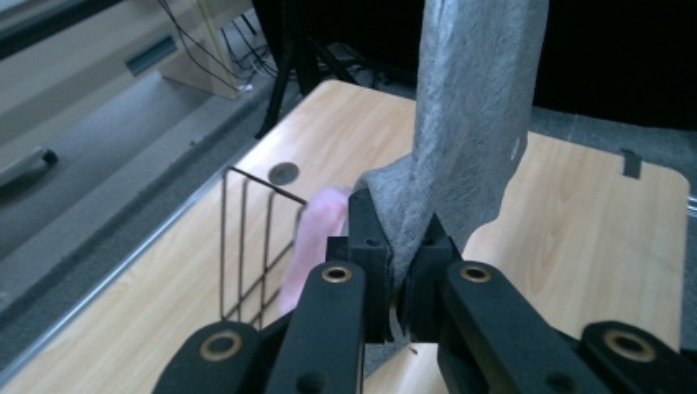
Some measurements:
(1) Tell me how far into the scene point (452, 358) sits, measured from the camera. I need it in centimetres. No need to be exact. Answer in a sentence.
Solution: The distance between the lens and point (452, 358) is 7cm.
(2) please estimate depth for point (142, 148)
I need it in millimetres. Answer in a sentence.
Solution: Along the camera's viewing axis, point (142, 148) is 1552mm out.
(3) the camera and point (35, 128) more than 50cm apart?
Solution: yes
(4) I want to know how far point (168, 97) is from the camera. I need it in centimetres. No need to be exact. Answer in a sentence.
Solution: Point (168, 97) appears at a camera distance of 179cm.
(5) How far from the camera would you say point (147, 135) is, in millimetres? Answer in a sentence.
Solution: Relative to the camera, point (147, 135) sits at a depth of 1604mm.
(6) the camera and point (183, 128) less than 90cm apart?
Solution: no
